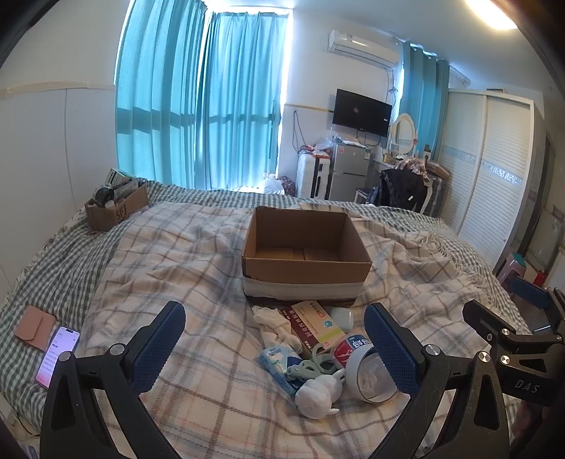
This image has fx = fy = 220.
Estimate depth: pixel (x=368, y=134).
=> 7 ft
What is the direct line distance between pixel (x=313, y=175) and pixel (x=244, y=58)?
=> 5 ft
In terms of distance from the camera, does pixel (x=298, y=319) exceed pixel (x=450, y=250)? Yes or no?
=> no
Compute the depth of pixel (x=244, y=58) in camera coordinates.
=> 6 ft
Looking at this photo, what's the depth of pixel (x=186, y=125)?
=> 6 ft
